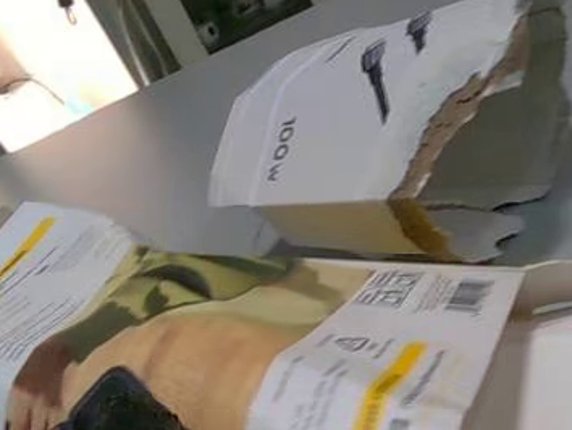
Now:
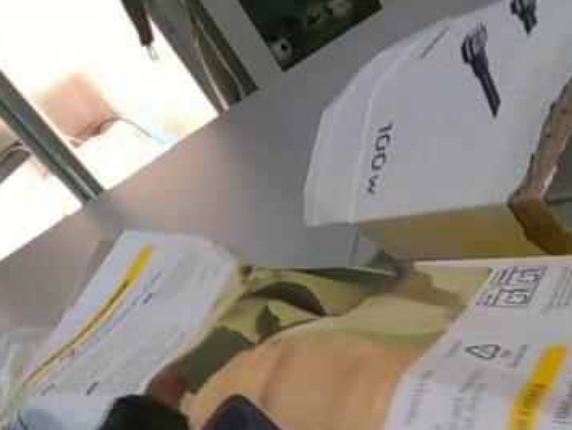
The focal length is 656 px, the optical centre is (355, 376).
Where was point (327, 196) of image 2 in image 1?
[231, 179]
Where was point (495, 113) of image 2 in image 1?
[384, 120]
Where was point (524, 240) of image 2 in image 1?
[400, 235]
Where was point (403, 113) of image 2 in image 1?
[305, 111]
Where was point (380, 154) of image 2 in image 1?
[283, 145]
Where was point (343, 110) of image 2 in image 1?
[252, 101]
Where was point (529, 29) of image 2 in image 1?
[418, 50]
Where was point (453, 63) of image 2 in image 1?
[352, 71]
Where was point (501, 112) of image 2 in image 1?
[389, 119]
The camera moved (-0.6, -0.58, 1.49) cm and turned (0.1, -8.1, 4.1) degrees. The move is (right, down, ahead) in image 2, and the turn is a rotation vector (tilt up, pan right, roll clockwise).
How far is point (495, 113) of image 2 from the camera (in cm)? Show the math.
Match in image 1: (384, 120)
Lens distortion: small
With the camera's turn undone = (384, 120) rotated by (-0.1, 8.1, -4.1) degrees = (459, 113)
Shift in x = 459 - 495 = -36 px
Pixels from centre = 459 - 355 = 104 px
Depth = (focal length · move right - pixels from centre · move ahead) / shift = (656 · (-0.6) - 104 · 1.49) / (-36) = (-393.6 - 154.96) / (-36) = -548.56 / (-36) = 15.2 cm
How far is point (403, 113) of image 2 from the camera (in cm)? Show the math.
Match in image 1: (305, 111)
Lens distortion: small
With the camera's turn undone = (305, 111) rotated by (-0.1, 8.1, -4.1) degrees = (379, 114)
Shift in x = 379 - 403 = -24 px
Pixels from centre = 379 - 355 = 24 px
Depth = (focal length · move right - pixels from centre · move ahead) / shift = (656 · (-0.6) - 24 · 1.49) / (-24) = (-393.6 - 35.76) / (-24) = -429.36 / (-24) = 17.9 cm
